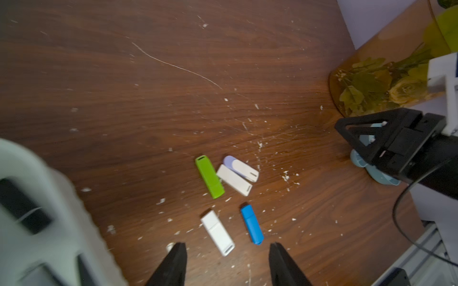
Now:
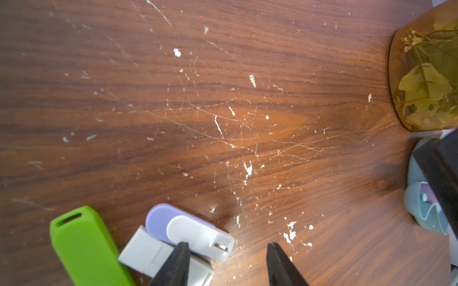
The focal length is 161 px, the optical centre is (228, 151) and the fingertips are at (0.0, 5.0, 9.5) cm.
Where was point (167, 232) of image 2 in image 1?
[232, 165]
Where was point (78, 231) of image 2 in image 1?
[204, 162]
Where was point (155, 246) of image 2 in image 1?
[228, 171]
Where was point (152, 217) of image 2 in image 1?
[226, 159]
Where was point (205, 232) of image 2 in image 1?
[246, 168]
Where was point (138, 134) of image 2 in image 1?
[216, 130]
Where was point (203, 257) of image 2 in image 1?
[246, 179]
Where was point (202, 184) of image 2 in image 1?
[241, 150]
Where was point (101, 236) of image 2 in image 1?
[211, 164]
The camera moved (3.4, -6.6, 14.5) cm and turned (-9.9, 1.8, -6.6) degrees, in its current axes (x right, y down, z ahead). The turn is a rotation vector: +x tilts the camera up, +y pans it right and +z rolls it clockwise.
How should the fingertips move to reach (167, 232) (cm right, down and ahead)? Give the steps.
Match in image 1: (232, 165)
Lens distortion: small
Corrected for the turn = (232, 165) rotated by (9.9, -1.8, 6.6) degrees = (227, 137)
Shift in y = 137 - 232 = -95 px
Pixels from centre = 137 - 151 = -14 px
Depth = (focal length · move down - pixels from centre · move ahead) / shift = (161 · (-6.6) - (-14) · 14.5) / (-95) = (-1062.6 - (-203)) / (-95) = -859.6 / (-95) = 9.0 cm
Right of the camera ≈ -3.4 cm
Down from the camera ≈ 4.2 cm
Offset = (right, down, depth) - fingertips = (-3.4, 4.2, 9.0) - (0.0, 5.0, 9.5) = (-3.4, -0.8, -0.5) cm
Between the fingers? maybe
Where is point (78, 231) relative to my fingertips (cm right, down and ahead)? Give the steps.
Match in image 1: (204, 162)
Lens distortion: small
Corrected for the turn = (204, 162) rotated by (9.9, -1.8, 6.6) degrees = (199, 131)
Shift in x = 199 - 78 = 121 px
Pixels from centre = 199 - 228 = -29 px
Depth = (focal length · move right - pixels from centre · move ahead) / shift = (161 · 3.4 - (-29) · 14.5) / 121 = (547.4 - (-420.5)) / 121 = 967.9 / 121 = 8.0 cm
Right of the camera ≈ -7.5 cm
Down from the camera ≈ 3.7 cm
Offset = (right, down, depth) - fingertips = (-7.5, 3.7, 8.0) - (0.0, 5.0, 9.5) = (-7.5, -1.3, -1.5) cm
Between the fingers? no
